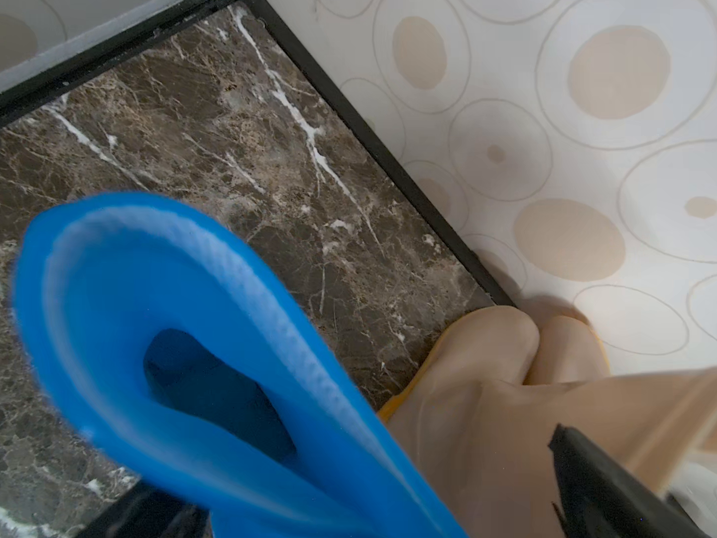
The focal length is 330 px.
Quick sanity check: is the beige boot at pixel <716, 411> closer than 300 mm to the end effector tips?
yes
